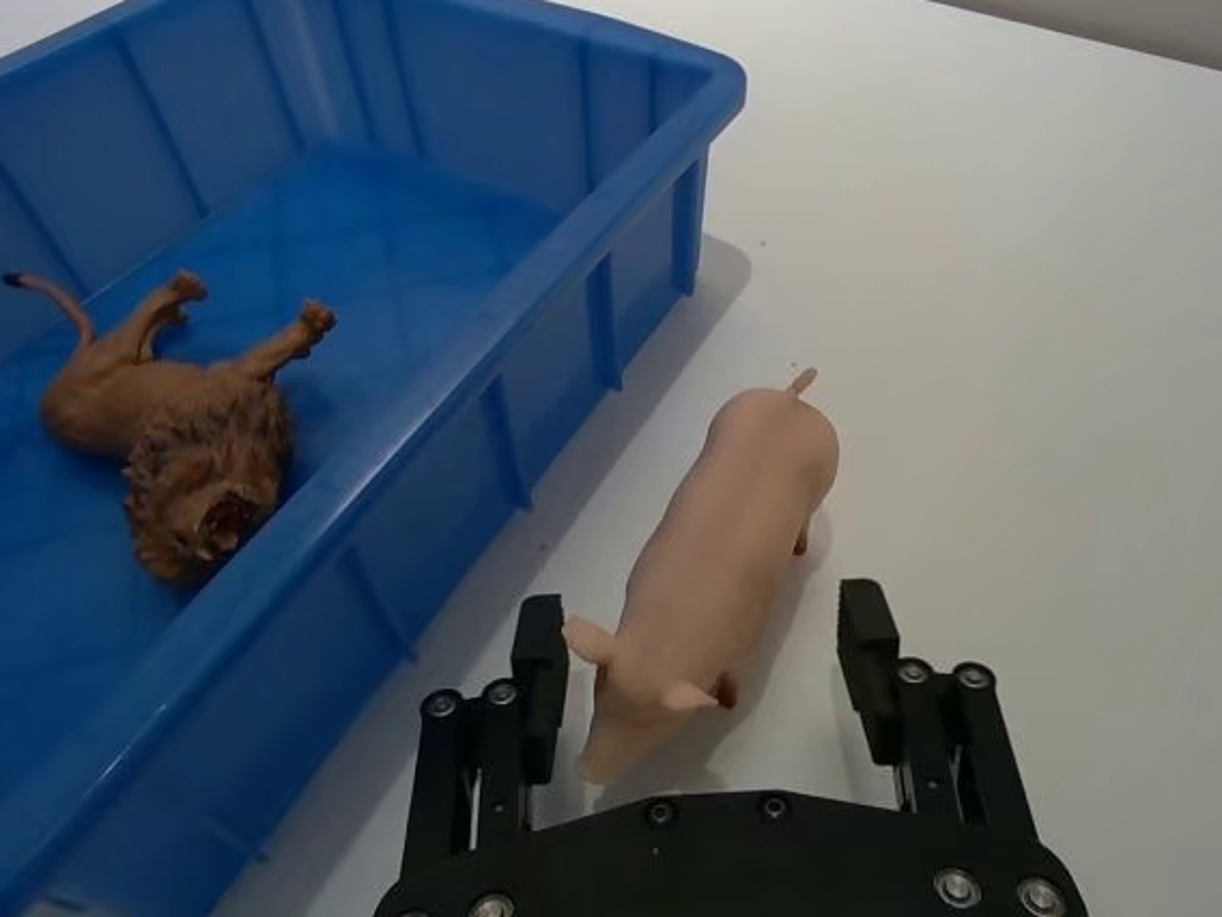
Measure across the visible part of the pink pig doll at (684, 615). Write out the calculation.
Actual span ≈ 8.2 cm
Edges: (581, 758), (827, 418)
Span in pixels = sqrt((827 - 581)^2 + (758 - 418)^2) = 420 px
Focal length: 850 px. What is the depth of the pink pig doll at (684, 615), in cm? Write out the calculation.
Distance from the camera = focal length * actual span / span in pixels = 850 * 8.2 / 420 = 16.6 cm
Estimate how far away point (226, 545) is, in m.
0.176
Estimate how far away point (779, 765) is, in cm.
17.9
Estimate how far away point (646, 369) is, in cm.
25.0
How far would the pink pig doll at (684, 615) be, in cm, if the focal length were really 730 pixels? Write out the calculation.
Distance from the camera = focal length * actual span / span in pixels = 730 * 8.2 / 420 = 14.3 cm
